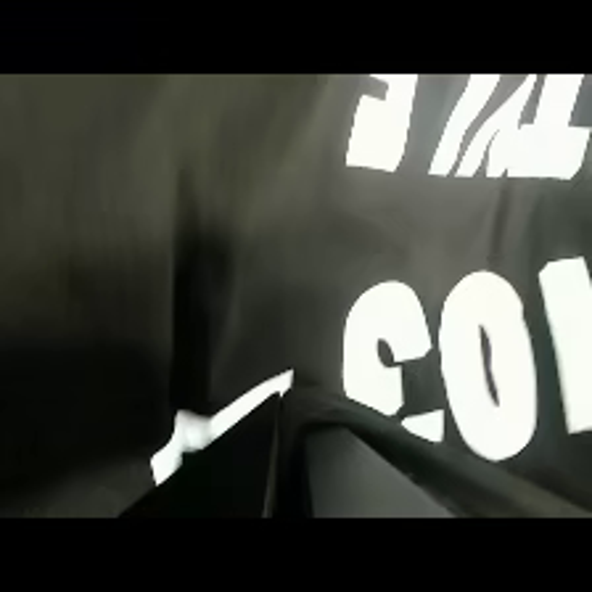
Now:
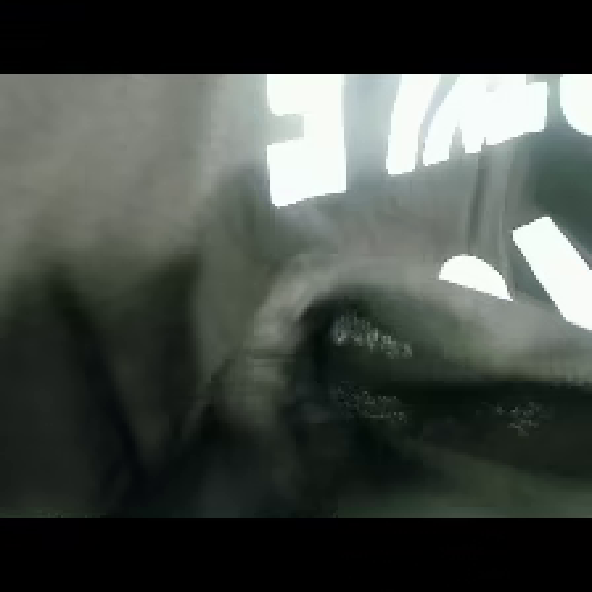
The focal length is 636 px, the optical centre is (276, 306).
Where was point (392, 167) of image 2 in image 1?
[439, 168]
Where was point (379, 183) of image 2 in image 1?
[427, 177]
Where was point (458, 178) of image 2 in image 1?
[478, 202]
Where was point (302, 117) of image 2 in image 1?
[397, 89]
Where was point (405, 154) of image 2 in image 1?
[450, 162]
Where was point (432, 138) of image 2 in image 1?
[471, 158]
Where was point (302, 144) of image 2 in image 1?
[390, 112]
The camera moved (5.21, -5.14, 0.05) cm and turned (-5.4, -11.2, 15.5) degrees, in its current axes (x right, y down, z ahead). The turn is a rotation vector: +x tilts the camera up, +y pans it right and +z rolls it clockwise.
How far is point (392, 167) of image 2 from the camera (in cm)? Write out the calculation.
In image 1: (439, 168)
Lens distortion: small
Without the rotation = (439, 168) rotated by (5.4, 11.2, -15.5) degrees = (529, 32)
Shift in x = 529 - 392 = 137 px
Pixels from centre = 529 - 276 = 253 px
Depth = (focal length * move right - pixels from centre * move ahead) / shift = (636 * 5.21 - 253 * 0.05) / 137 = (3313.56 - 12.65) / 137 = 3300.91 / 137 = 24.1 cm
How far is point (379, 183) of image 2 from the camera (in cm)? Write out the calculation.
In image 1: (427, 177)
Lens distortion: small
Without the rotation = (427, 177) rotated by (5.4, 11.2, -15.5) degrees = (518, 46)
Shift in x = 518 - 379 = 139 px
Pixels from centre = 518 - 276 = 242 px
Depth = (focal length * move right - pixels from centre * move ahead) / shift = (636 * 5.21 - 242 * 0.05) / 139 = (3313.56 - 12.1) / 139 = 3301.46 / 139 = 23.8 cm
